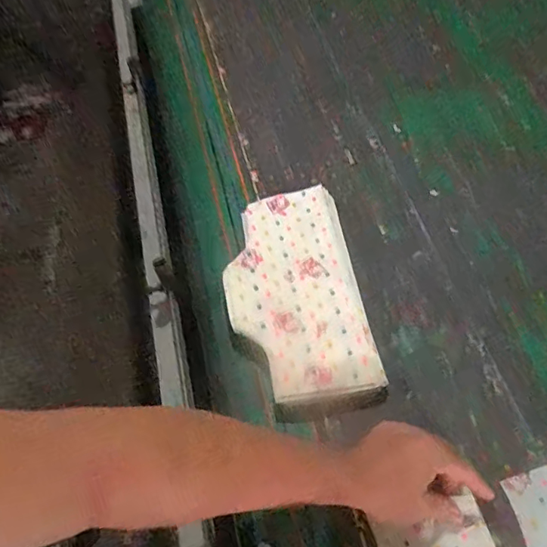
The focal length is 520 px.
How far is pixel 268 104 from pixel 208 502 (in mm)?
716

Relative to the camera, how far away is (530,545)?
0.49 metres

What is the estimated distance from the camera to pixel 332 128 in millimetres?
923

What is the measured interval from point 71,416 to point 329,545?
299 mm

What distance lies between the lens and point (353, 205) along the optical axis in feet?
2.63

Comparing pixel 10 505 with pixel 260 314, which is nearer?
pixel 10 505

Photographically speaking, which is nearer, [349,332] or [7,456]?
[7,456]

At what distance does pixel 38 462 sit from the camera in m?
0.38

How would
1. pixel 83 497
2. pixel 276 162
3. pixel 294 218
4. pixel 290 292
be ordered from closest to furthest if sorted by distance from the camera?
1. pixel 83 497
2. pixel 290 292
3. pixel 294 218
4. pixel 276 162

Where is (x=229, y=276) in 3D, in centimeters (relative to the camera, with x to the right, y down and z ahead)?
(-5.8, 0.4, 70.1)

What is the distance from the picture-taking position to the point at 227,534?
53.5 centimetres

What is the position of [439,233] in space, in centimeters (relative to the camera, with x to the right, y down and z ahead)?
(24.6, -5.9, 75.4)

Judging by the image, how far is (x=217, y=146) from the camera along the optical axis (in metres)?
0.94

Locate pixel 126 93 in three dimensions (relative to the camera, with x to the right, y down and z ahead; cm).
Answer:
(-26.7, -32.9, 98.5)

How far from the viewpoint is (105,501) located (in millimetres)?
407

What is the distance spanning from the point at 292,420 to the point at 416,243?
1.051ft

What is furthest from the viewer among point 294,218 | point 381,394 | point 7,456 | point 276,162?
point 276,162

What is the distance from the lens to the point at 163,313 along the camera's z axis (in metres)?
0.73

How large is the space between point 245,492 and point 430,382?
0.28 metres

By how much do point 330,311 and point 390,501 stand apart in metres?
0.24

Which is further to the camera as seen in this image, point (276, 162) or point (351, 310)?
point (276, 162)

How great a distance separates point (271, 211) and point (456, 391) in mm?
359

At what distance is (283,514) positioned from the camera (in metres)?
0.53
